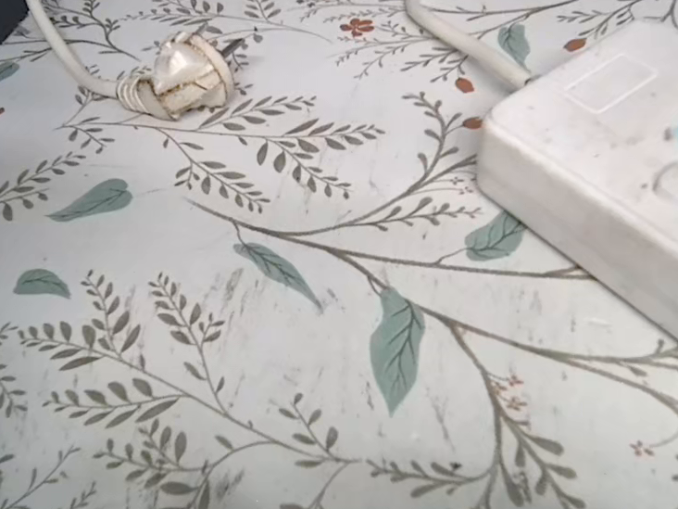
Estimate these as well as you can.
Q1. Pick the nearer of the spot at (283, 308) and the spot at (550, 15).
A1. the spot at (283, 308)

Q2. Find the depth of the spot at (282, 115).
A2. 26.1cm

Q3. What's the camera's distance to the spot at (316, 131)?
A3. 25.2cm

Q4. Of the spot at (129, 108) and the spot at (606, 93), which one is farther from the camera?
A4. the spot at (129, 108)

Q5. Estimate the camera's range to the spot at (450, 301).
A5. 19.4cm

Q6. dist the spot at (282, 115) to the spot at (129, 108)?
A6. 7.1cm

